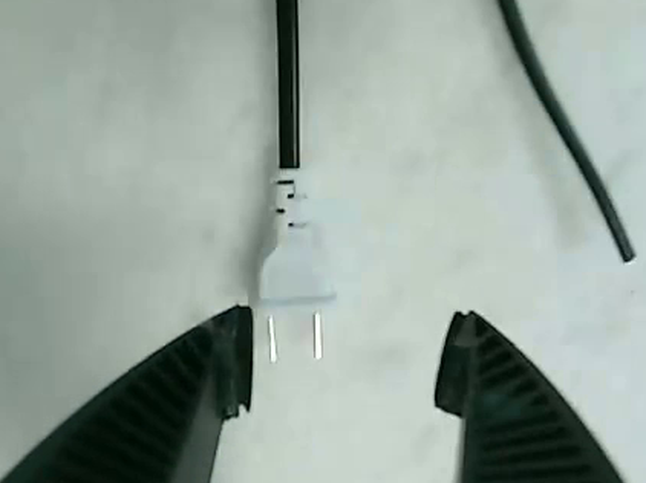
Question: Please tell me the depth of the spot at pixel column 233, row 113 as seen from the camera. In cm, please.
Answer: Roughly 17.8 cm.

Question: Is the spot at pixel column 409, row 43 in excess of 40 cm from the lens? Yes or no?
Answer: No

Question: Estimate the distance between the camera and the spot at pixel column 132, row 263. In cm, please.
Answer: Depth: 18.8 cm.

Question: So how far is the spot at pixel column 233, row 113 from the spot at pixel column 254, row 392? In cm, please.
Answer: Roughly 8.0 cm.

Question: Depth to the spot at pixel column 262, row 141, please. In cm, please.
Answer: 18.0 cm, roughly.

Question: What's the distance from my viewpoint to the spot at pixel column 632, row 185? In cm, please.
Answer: Close to 18.8 cm.

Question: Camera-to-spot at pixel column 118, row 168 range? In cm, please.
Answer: It's roughly 18.0 cm from the lens.

